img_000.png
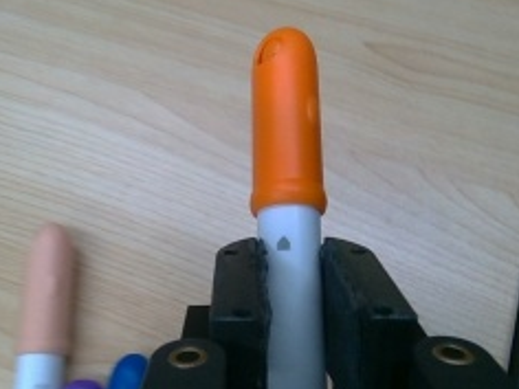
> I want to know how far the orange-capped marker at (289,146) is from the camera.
Roughly 0.115 meters
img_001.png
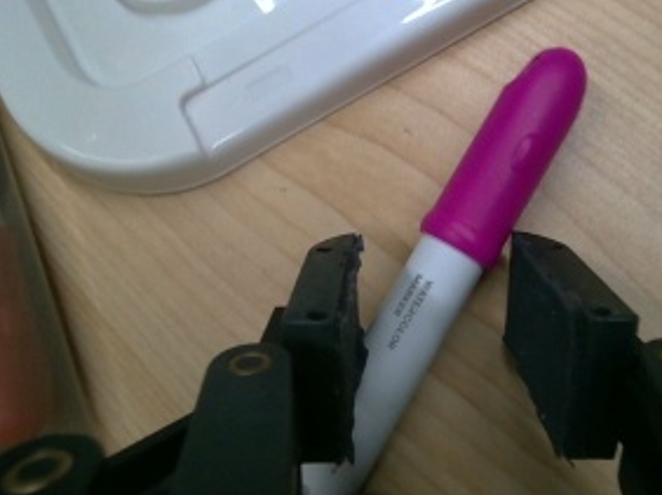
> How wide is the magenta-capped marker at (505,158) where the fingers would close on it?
Roughly 0.013 meters
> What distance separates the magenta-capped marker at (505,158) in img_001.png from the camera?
Roughly 0.085 meters
